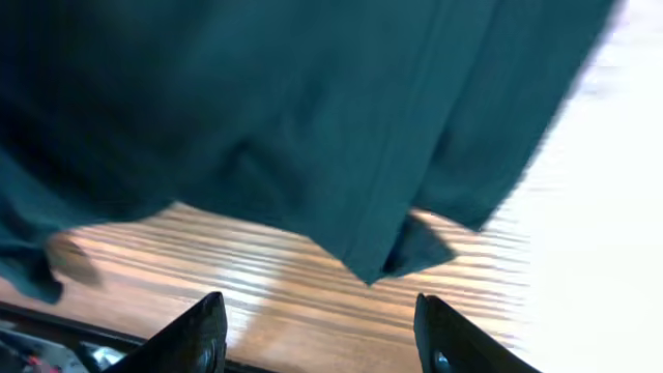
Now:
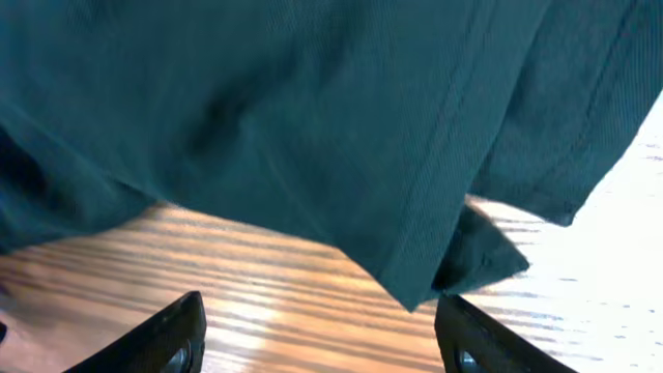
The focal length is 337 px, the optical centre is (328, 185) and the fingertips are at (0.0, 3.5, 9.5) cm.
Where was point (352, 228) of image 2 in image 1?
[323, 229]
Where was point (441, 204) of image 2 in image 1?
[386, 216]
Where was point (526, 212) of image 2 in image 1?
[452, 221]
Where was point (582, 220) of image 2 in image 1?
[491, 227]
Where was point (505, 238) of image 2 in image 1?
[437, 238]
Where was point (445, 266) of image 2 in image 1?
[392, 256]
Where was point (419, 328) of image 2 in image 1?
[380, 295]
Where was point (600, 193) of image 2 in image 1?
[500, 211]
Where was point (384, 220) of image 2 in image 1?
[348, 222]
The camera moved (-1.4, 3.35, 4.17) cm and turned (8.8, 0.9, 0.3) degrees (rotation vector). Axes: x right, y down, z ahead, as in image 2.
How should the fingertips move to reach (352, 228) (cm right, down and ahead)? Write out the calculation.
In image 1: (323, 229)
Lens distortion: small
Without the rotation = (323, 229) rotated by (-8.8, -0.9, -0.3) degrees = (318, 283)
Parallax in y = 283 − 228 = 55 px
Pixels from centre = 283 − 185 = 98 px
Depth = (focal length × move down − pixels from centre × move ahead) ÷ parallax = (337 × 3.35 − 98 × 4.17) ÷ 55 = (1128.95 − 408.66) ÷ 55 = 720.29 ÷ 55 = 13.1 cm
Right of the camera = (x − centre x) × depth ÷ focal length = (352 − 328) × 13.1 ÷ 337 = 0.9 cm
Down from the camera = (y − centre y) × depth ÷ focal length = (228 − 185) × 13.1 ÷ 337 = 1.7 cm
From the fingertips = (right, down, depth) − fingertips = (0.9, 1.7, 13.1) − (0.0, 3.5, 9.5) = (0.9, -1.8, 3.6) cm
If I closed now, would that point be between the fingertips? no
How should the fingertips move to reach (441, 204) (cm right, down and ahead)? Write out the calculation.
In image 1: (386, 216)
Lens distortion: small
Without the rotation = (386, 216) rotated by (-8.8, -0.9, -0.3) degrees = (382, 269)
Parallax in y = 269 − 204 = 65 px
Pixels from centre = 269 − 185 = 84 px
Depth = (focal length × move down − pixels from centre × move ahead) ÷ parallax = (337 × 3.35 − 84 × 4.17) ÷ 65 = (1128.95 − 350.28) ÷ 65 = 778.67 ÷ 65 = 12.0 cm
Right of the camera = (x − centre x) × depth ÷ focal length = (441 − 328) × 12.0 ÷ 337 = 4.0 cm
Down from the camera = (y − centre y) × depth ÷ focal length = (204 − 185) × 12.0 ÷ 337 = 0.7 cm
From the fingertips = (right, down, depth) − fingertips = (4.0, 0.7, 12.0) − (0.0, 3.5, 9.5) = (4.0, -2.8, 2.5) cm
If I closed now, would that point be between the fingertips? no
